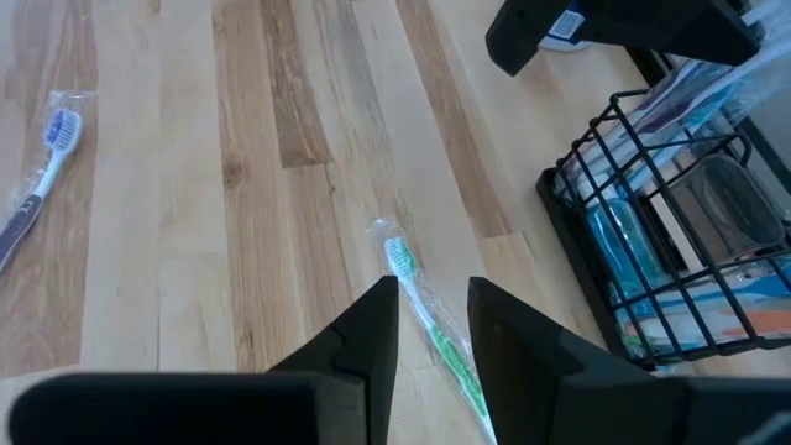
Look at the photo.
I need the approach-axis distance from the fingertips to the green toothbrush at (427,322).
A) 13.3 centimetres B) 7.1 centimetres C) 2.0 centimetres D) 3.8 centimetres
A
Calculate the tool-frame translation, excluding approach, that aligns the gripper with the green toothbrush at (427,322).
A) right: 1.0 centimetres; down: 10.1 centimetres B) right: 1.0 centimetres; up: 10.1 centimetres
A
